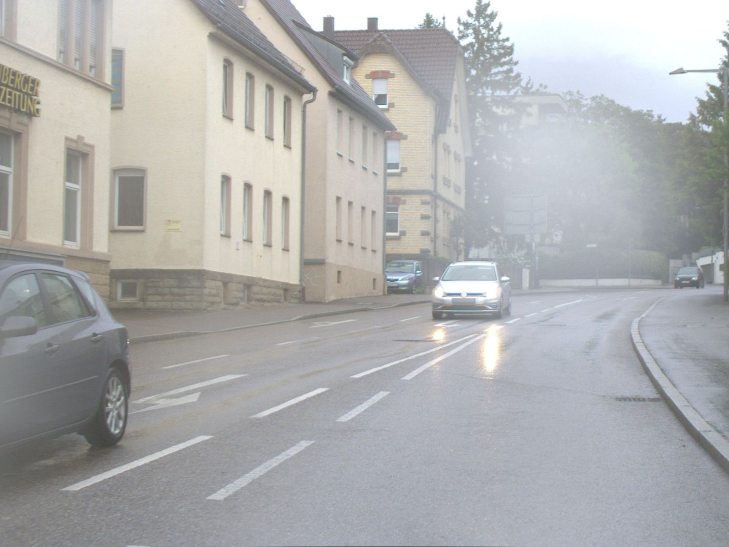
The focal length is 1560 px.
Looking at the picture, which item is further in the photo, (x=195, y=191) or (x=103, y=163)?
(x=195, y=191)

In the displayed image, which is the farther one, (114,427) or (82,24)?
(82,24)

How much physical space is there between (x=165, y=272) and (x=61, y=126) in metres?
10.2

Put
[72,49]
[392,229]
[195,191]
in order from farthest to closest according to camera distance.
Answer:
[392,229]
[195,191]
[72,49]

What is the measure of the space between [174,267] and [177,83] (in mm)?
4651

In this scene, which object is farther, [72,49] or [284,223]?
[284,223]

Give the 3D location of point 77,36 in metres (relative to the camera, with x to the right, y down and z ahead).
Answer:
(-5.58, -4.57, 30.33)

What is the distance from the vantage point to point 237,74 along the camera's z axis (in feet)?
136

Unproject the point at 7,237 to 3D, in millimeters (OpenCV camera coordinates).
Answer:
(-6188, -613, 27104)

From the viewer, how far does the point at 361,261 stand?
55.7m

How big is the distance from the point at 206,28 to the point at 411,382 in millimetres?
23312

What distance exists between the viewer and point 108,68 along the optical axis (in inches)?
1272

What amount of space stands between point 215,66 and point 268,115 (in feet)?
15.0

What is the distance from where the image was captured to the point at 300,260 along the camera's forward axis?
47120 mm

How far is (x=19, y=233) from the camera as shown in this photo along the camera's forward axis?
28.3 meters

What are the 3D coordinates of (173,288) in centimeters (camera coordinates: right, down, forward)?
(-481, 37, 3932)

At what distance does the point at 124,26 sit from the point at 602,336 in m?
11.8

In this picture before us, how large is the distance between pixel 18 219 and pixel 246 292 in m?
13.4

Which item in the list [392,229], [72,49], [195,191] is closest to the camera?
[72,49]

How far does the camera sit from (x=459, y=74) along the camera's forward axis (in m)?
78.7

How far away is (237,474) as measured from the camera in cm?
1064

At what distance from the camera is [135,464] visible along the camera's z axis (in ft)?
36.7

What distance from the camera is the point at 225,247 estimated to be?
39.7 metres
